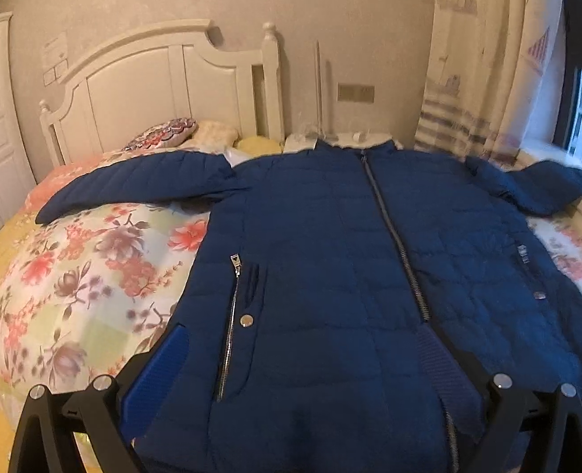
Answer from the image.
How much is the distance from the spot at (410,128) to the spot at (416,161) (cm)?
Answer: The direct distance between the spot at (410,128) and the spot at (416,161) works out to 86.7 centimeters.
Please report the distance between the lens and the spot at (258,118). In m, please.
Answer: The camera sees the spot at (258,118) at a depth of 1.230 meters.
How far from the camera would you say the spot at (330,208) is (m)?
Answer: From where the picture was taken, the spot at (330,208) is about 0.395 meters away.
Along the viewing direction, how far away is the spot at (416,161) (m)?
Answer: The depth of the spot at (416,161) is 0.527 meters.
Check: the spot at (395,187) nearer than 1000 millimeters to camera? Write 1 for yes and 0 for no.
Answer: 1
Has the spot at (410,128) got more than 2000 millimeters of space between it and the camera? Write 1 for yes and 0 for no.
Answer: 0
